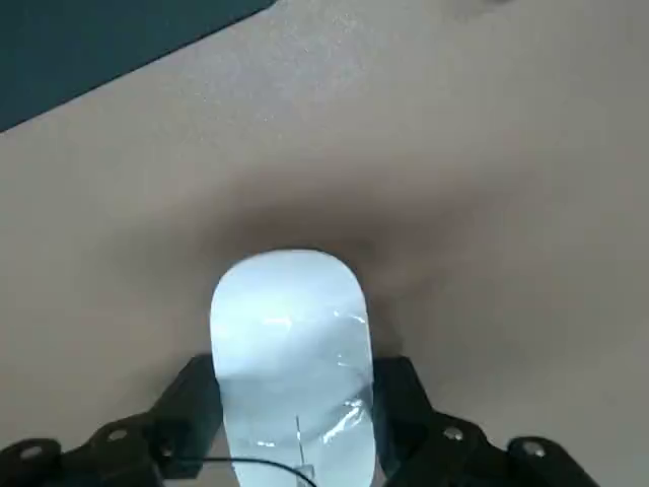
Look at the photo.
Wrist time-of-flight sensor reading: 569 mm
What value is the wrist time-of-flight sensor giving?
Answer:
It reads 569 mm.
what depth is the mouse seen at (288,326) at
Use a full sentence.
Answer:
From where the picture was taken, the mouse seen at (288,326) is about 12.9 cm away.
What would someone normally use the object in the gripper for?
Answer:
It is normally used to move the pointer and click on things on a computer.
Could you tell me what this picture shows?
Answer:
A black robot gripper holds a glossy white computer mouse over a plain beige surface, with part of a dark greenish object in the top left corner.
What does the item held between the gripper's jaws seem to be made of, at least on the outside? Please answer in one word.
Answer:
Plastic
